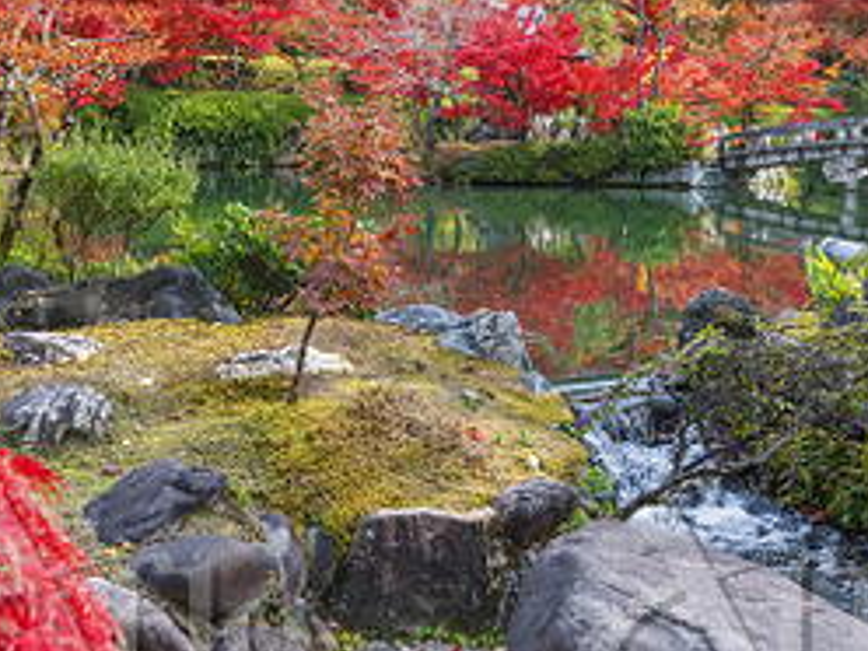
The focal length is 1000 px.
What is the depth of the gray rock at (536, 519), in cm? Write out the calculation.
Edges: (492, 505), (580, 505)
Physical size ≈ 34.4 cm
Size in pixels = 580 - 492 = 88 px
Distance from the camera = focal length * physical size / size in pixels = 1000 * 34.4 / 88 = 390.9 cm
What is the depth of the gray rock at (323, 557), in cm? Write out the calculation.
Edges: (319, 526), (321, 598)
Physical size ≈ 26.5 cm
Size in pixels = sqrt((321 - 319)^2 + (598 - 526)^2) = 72 px
Distance from the camera = focal length * physical size / size in pixels = 1000 * 26.5 / 72 = 368.1 cm
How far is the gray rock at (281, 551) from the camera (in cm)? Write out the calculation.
Edges: (275, 511), (293, 602)
Physical size ≈ 32.6 cm
Size in pixels = sqrt((293 - 275)^2 + (602 - 511)^2) = 93 px
Distance from the camera = focal length * physical size / size in pixels = 1000 * 32.6 / 93 = 350.5 cm
